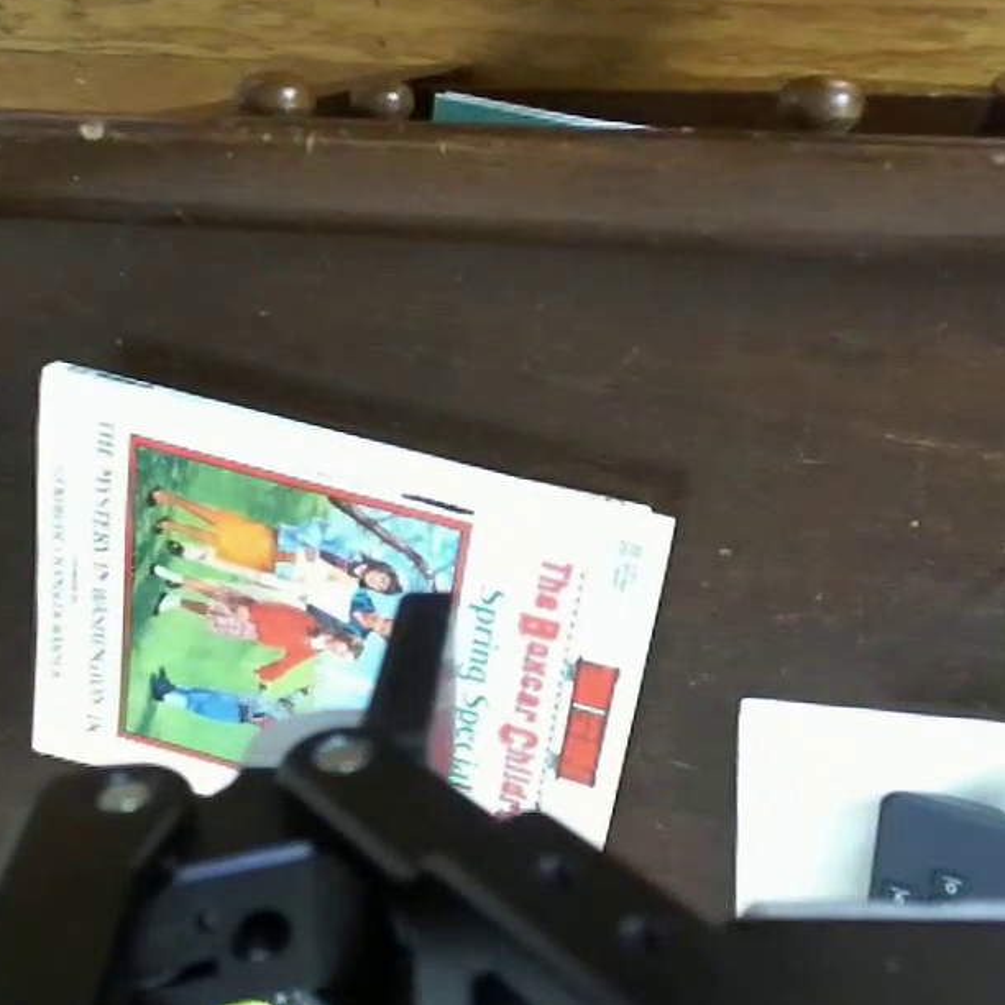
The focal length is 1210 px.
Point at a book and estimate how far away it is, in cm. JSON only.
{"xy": [245, 531], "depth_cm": 38.4}
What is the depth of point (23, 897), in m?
0.093
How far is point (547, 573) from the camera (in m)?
0.364
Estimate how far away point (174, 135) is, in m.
0.324
